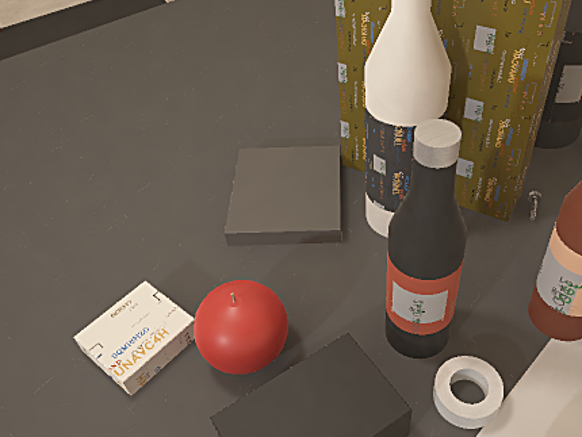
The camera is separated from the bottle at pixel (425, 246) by 40.9 cm.
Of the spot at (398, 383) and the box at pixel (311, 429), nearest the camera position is the box at pixel (311, 429).
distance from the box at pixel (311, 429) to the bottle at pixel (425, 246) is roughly 16.0 cm
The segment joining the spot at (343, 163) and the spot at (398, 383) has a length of 29.3 cm.
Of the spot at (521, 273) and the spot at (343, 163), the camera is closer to the spot at (521, 273).
